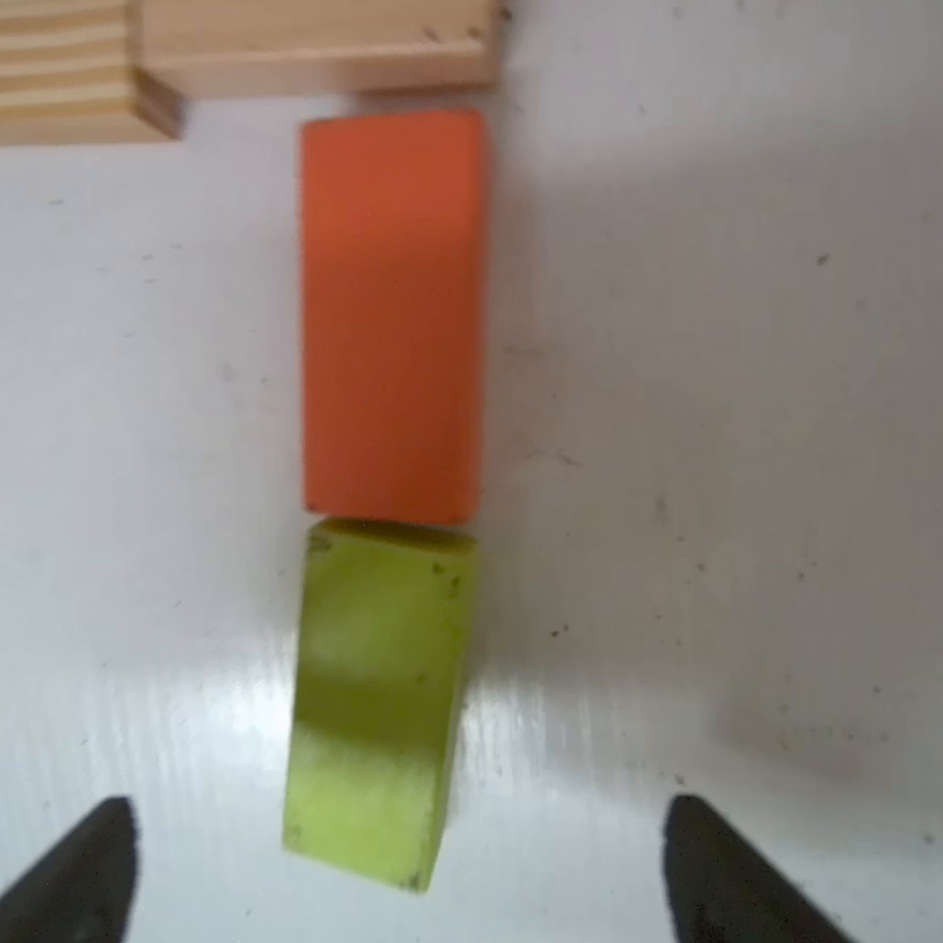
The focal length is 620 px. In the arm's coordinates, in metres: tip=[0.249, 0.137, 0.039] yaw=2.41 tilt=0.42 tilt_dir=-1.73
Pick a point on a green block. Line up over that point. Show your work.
Green block: pixel (377, 701)
Going straight down, the gripper lands at: (422, 770)
Error right in the picture ≈ -0.009 m
Error up in the picture ≈ 0.011 m
Picture right, in the arm's axes = (cos(yaw), sin(yaw)) = (cos(2.41), sin(2.41)) = (-0.744, 0.668)
Picture up, in the arm's axes = (-sin(yaw), cos(yaw)) = (-0.668, -0.744)
Move = error right · picture right + error up · picture up = -0.009 · (-0.744, 0.668) + 0.011 · (-0.668, -0.744) = (-0.001, -0.014) m
Target = tip + move = (0.249, 0.137) + (-0.001, -0.014) = (0.248, 0.123) m
Length of the move = √((-0.001)² + (-0.014)²) = 0.014 m
Lined up already (within 0.02 m)? 0.014 < 0.02, so yes
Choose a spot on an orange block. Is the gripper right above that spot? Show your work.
Orange block: pixel (390, 316)
Going straight down, the gripper lands at: (422, 770)
Error right in the picture ≈ -0.006 m
Error up in the picture ≈ 0.075 m
Picture right, in the arm's axes = (cos(yaw), sin(yaw)) = (cos(2.41), sin(2.41)) = (-0.744, 0.668)
Picture up, in the arm's axes = (-sin(yaw), cos(yaw)) = (-0.668, -0.744)
Move = error right · picture right + error up · picture up = -0.006 · (-0.744, 0.668) + 0.075 · (-0.668, -0.744) = (-0.046, -0.060) m
Target = tip + move = (0.249, 0.137) + (-0.046, -0.060) = (0.203, 0.077) m
Length of the move = √((-0.046)² + (-0.060)²) = 0.076 m
Lined up (within 0.02 m)? 0.076 ≥ 0.02, so no
